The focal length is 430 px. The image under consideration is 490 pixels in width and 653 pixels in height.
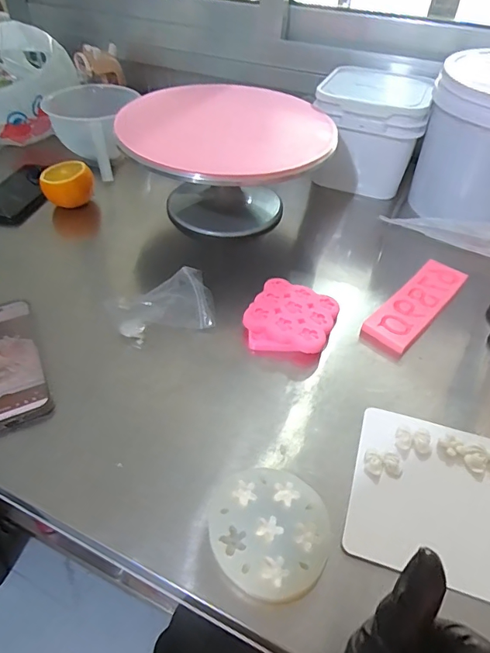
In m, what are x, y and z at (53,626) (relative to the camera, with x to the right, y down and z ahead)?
(-0.432, 0.677, 0.979)

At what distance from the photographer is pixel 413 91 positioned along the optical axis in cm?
69.6

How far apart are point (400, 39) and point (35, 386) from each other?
2.799ft

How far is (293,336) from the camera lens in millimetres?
469

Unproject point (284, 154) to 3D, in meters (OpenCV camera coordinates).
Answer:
(0.058, -0.248, 0.625)

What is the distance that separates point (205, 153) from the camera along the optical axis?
1.944 ft

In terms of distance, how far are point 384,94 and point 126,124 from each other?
41.1 centimetres

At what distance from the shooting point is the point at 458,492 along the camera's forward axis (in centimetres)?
37.1

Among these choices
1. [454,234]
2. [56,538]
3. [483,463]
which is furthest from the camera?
[56,538]

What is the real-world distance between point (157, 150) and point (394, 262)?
470 millimetres

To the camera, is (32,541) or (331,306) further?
(32,541)

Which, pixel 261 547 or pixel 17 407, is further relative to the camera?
pixel 17 407

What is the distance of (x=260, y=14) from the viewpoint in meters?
0.759

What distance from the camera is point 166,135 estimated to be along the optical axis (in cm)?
58.1

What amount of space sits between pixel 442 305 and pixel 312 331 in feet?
0.573

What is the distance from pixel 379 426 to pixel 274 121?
0.483 meters

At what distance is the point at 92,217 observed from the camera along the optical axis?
727 mm

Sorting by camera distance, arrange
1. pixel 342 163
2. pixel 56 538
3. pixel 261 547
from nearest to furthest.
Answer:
pixel 261 547, pixel 342 163, pixel 56 538

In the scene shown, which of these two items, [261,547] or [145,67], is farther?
[145,67]

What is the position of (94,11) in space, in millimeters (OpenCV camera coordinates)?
(-372, -781, 1074)

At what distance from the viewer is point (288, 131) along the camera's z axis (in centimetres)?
64.2

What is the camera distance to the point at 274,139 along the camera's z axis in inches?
25.31

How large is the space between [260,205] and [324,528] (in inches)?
18.23
